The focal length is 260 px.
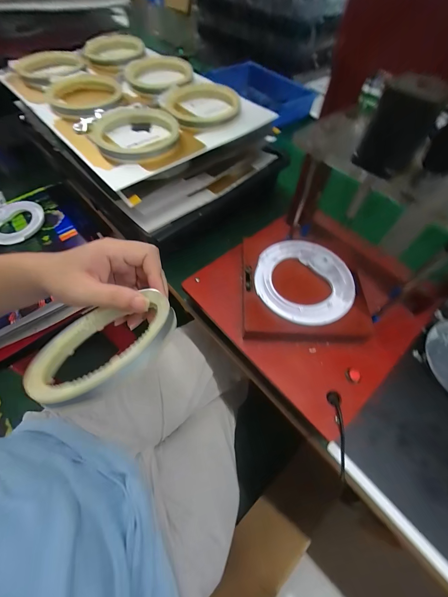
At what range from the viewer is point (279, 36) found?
781mm

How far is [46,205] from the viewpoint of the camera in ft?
2.171

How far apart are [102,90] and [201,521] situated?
0.738 metres

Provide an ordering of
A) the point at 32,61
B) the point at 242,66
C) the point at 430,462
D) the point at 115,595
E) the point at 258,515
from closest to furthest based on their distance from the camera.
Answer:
1. the point at 115,595
2. the point at 430,462
3. the point at 32,61
4. the point at 258,515
5. the point at 242,66

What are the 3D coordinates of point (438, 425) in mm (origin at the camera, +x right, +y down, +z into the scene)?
(275, 162, 327)

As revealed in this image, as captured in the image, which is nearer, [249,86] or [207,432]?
[207,432]

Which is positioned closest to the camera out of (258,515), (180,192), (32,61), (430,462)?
(430,462)

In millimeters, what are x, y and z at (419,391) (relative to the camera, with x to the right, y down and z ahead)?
(263, 126, 345)

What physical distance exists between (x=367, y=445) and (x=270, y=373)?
148 mm

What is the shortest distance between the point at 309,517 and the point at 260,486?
0.133 metres

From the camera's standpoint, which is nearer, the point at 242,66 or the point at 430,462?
the point at 430,462

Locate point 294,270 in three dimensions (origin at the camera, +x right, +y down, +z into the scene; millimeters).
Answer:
(100, -40, 362)

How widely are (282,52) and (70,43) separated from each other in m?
0.619

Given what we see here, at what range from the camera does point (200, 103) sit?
0.457 meters

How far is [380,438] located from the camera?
12.66 inches

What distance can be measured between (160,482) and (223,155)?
0.518 meters

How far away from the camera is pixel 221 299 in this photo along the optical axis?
376 millimetres

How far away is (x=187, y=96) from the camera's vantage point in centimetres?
44.5

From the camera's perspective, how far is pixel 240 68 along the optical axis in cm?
81.1

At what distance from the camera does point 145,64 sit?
0.495 meters

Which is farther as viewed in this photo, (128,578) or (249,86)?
(249,86)

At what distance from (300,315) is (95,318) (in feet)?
0.783

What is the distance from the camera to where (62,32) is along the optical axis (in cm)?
57.8
